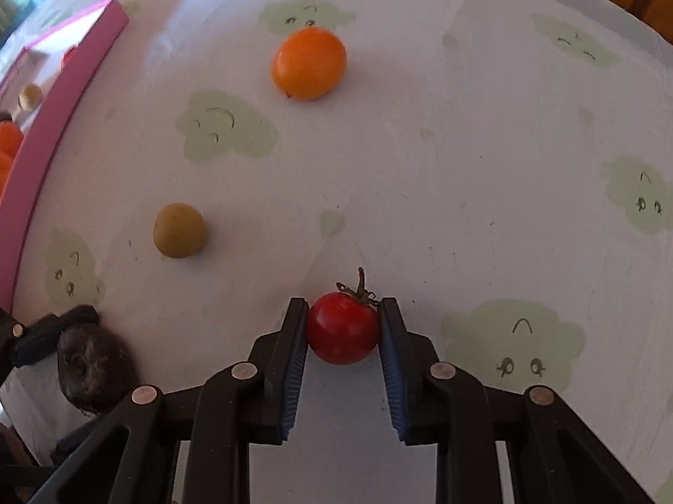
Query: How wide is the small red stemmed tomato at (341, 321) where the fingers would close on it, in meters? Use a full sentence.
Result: The real width of the small red stemmed tomato at (341, 321) is roughly 0.027 m.
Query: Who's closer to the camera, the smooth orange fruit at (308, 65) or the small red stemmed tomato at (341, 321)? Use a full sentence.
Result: The nearer to the camera, of the smooth orange fruit at (308, 65) and the small red stemmed tomato at (341, 321), is the small red stemmed tomato.
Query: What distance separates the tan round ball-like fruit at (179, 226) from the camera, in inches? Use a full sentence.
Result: From the viewpoint of this photo, the tan round ball-like fruit at (179, 226) is 5.0 in away.
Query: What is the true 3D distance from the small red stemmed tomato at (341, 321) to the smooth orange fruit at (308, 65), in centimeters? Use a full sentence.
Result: The real-world distance between the small red stemmed tomato at (341, 321) and the smooth orange fruit at (308, 65) is approximately 11.4 cm.
